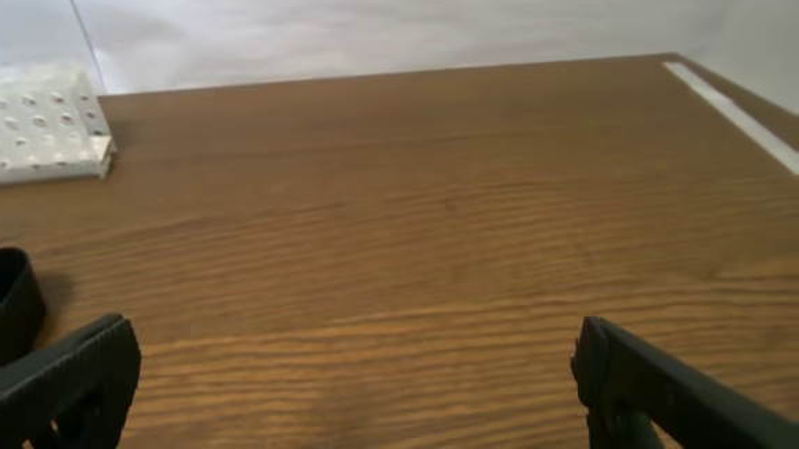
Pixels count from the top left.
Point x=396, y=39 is 4 centimeters above the table.
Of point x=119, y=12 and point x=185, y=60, point x=119, y=12 is higher.
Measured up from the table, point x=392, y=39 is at 4 centimeters.
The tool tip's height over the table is 16 centimeters.
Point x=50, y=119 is 6 centimeters above the table.
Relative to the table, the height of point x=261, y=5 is 10 centimeters.
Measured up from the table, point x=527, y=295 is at 0 centimeters.
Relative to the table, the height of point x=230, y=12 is 9 centimeters.
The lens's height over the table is 24 centimeters.
